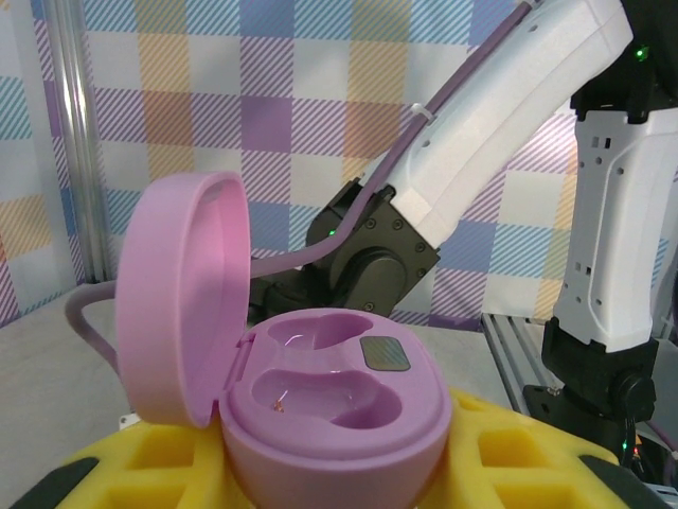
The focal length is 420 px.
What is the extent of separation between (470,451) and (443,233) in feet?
0.674

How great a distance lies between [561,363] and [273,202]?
509 mm

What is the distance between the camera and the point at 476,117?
0.245 meters

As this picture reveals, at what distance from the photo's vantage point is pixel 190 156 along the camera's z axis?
73.2 cm

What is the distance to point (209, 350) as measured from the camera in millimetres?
79

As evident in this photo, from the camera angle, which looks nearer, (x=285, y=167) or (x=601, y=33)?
(x=601, y=33)

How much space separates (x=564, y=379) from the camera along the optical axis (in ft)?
1.291

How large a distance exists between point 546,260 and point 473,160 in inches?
20.45

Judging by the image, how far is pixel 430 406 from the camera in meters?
0.063

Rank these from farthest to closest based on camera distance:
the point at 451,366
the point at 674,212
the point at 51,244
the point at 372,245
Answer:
the point at 51,244, the point at 674,212, the point at 451,366, the point at 372,245

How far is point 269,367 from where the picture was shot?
7.2 centimetres

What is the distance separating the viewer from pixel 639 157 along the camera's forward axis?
0.290 metres

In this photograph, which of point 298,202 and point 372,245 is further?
point 298,202

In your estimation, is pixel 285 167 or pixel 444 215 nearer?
pixel 444 215

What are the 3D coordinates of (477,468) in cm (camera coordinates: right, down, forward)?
(2.0, 3.0, 5.8)

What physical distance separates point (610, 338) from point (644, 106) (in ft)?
0.600

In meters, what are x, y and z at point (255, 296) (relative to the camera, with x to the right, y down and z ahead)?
(-0.046, 0.024, 0.247)

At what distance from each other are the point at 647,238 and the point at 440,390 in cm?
34.0

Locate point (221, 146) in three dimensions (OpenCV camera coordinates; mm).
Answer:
(-192, -188, 718)

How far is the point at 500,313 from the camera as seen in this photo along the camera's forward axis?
73.2 centimetres

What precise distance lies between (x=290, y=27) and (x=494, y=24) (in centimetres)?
30.4

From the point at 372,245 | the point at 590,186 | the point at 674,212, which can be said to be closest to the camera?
the point at 372,245

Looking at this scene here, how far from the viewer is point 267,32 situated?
2.128 ft
